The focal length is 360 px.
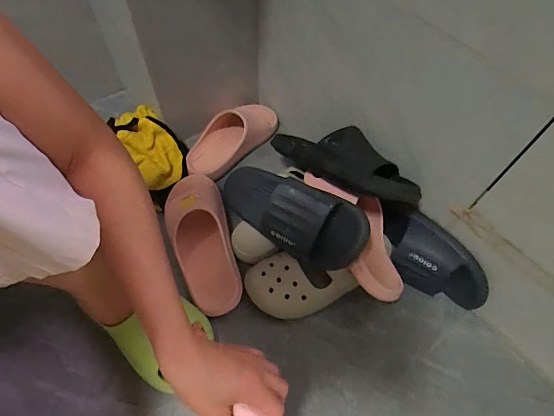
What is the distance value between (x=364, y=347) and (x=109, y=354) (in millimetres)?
380

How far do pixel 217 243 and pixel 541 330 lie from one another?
0.49 meters

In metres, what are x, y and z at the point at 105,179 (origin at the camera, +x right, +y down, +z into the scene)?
(-0.157, -0.026, 0.325)

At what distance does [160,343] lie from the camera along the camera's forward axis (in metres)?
0.33

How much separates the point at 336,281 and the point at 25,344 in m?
0.47

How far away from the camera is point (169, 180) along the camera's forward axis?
69.0 centimetres

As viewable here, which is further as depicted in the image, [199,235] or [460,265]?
[199,235]

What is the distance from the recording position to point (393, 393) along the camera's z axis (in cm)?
51.7

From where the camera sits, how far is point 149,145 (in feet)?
2.27

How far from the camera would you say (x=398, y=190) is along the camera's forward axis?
0.48 meters

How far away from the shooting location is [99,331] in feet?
1.76

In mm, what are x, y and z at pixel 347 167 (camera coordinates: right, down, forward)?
(101, -58, 510)

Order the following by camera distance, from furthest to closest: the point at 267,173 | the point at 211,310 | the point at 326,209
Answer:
the point at 267,173, the point at 211,310, the point at 326,209

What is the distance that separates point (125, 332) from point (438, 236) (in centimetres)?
47.3

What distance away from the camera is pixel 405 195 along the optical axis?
0.48m

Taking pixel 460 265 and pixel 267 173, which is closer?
pixel 460 265

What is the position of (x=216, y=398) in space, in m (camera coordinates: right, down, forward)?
(-0.057, 0.179, 0.335)

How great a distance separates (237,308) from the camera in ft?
1.83

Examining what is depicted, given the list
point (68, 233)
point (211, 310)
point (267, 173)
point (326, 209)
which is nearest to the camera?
point (68, 233)

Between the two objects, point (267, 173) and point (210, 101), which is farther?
point (210, 101)

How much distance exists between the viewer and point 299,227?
19.84 inches

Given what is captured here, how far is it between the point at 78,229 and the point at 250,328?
349 millimetres

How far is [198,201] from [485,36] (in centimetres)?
44.9
